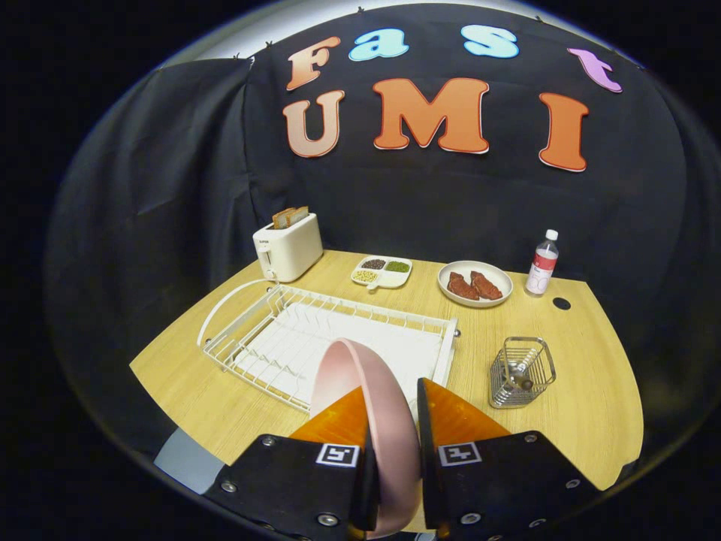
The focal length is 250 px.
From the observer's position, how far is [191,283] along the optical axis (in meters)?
0.87

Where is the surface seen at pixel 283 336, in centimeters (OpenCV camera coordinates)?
(-15.9, 15.0, 46.4)

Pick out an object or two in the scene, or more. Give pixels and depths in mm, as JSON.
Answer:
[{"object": "basket", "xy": [522, 372], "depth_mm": 294}]

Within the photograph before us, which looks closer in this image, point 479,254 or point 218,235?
point 479,254

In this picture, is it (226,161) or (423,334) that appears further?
(226,161)

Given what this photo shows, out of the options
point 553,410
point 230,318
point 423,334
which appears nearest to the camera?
point 553,410

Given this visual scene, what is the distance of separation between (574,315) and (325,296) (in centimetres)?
57.0

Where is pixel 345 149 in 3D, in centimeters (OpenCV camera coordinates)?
(-6.4, -46.0, 73.1)

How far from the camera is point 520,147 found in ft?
1.58

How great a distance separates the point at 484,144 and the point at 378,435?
732mm

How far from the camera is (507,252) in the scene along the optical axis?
654mm

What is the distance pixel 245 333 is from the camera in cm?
47.6

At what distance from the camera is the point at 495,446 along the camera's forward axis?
0.05 m

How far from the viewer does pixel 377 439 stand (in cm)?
7.7

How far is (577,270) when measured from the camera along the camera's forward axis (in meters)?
0.55

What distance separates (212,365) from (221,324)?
0.466 ft

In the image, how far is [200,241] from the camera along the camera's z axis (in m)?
0.87

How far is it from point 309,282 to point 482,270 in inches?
18.68
